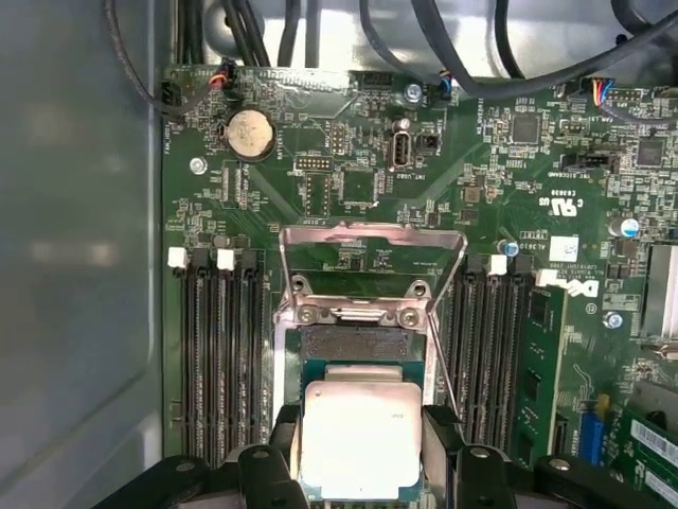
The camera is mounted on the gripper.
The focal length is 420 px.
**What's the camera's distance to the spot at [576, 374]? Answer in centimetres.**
20.3

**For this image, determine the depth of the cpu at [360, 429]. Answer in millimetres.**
152

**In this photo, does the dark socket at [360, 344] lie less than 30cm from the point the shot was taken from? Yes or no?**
Yes.

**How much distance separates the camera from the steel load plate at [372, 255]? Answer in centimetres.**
19.6

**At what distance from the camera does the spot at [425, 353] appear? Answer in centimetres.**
19.9

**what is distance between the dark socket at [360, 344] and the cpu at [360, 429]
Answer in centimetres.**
3.1

